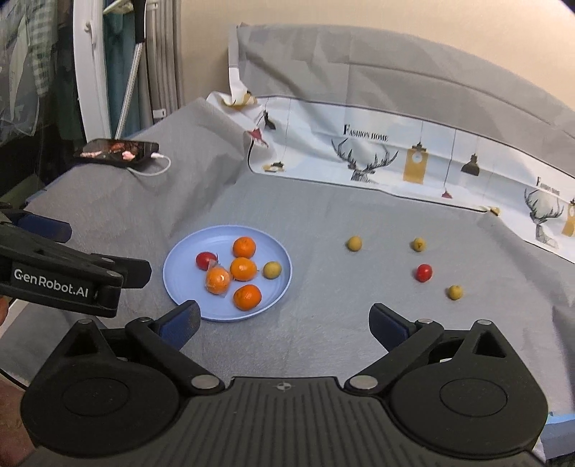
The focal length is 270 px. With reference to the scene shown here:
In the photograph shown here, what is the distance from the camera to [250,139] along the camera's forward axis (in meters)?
0.60

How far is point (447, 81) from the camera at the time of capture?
529 mm

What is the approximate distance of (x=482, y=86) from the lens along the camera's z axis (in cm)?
49.4

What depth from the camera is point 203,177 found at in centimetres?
49.8

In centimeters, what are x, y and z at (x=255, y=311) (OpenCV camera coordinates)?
(-4.2, 9.7, 36.3)

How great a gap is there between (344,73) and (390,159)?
0.28 m

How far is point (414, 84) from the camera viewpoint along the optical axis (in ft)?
1.87

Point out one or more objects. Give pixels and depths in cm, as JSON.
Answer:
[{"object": "loose tomato", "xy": [424, 272], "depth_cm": 42.5}]

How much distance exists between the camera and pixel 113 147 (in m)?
0.39

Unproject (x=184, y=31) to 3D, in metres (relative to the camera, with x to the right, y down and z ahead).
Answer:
(-0.427, -0.886, 0.817)

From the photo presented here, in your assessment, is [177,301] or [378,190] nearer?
[177,301]

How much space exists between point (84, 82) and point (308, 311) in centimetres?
120.7

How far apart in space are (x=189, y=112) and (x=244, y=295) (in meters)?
0.41

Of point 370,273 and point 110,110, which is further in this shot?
point 110,110

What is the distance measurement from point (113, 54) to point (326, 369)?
3.892 feet

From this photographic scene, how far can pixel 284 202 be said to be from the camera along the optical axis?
0.60 meters

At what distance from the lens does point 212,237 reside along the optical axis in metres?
0.47

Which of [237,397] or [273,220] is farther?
[273,220]
